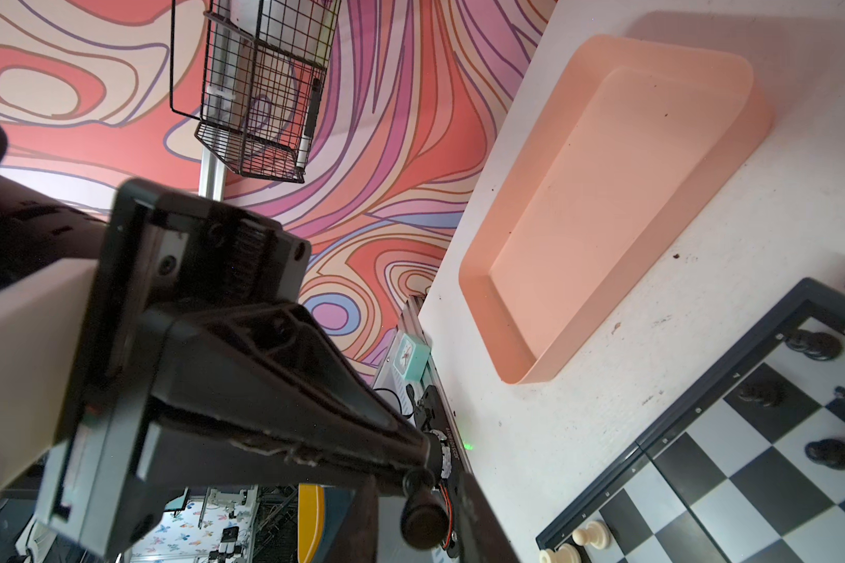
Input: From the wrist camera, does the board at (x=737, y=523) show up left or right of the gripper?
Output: right
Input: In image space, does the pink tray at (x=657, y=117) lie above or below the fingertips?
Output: above
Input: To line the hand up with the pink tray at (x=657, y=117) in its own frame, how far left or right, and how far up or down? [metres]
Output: 0.203 to the right / 0.081 up
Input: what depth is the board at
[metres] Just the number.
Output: 0.179
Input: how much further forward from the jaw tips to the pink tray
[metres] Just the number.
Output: 0.251
